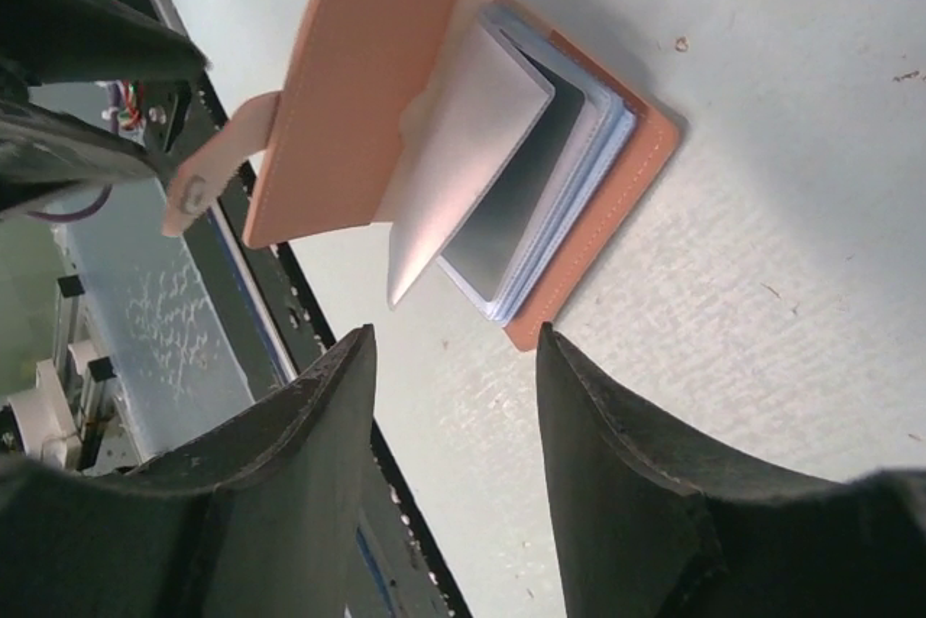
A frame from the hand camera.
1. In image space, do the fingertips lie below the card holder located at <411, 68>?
Yes.
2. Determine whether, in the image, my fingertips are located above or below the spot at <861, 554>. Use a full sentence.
In the image, the fingertips are above the spot at <861, 554>.
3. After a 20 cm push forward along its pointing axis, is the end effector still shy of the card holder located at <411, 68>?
no
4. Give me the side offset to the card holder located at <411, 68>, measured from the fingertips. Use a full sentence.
Taken left-right from the claw, the card holder located at <411, 68> is located 1.4 cm to the left.
